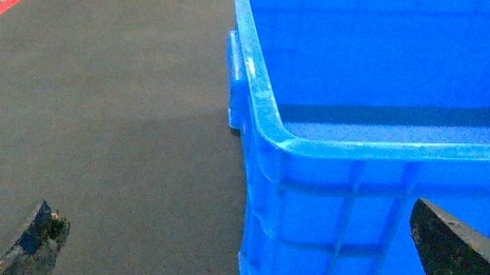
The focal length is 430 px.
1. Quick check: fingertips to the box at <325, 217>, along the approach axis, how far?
~10.4 centimeters.
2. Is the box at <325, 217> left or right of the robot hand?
Right.
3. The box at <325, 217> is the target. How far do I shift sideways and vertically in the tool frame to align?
Right by 6.4 centimeters, down by 9.9 centimeters.
